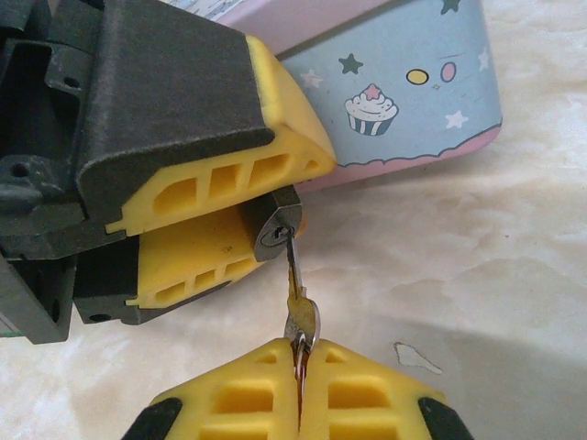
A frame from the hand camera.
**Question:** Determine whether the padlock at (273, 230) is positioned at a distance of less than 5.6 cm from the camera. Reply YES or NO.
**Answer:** NO

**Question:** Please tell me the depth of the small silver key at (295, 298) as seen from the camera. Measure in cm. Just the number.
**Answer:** 9.9

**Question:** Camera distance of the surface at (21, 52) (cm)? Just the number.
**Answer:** 7.5

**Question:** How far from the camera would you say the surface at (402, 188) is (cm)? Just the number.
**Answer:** 16.7

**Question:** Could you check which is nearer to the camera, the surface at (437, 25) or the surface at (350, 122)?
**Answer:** surface at (437, 25)

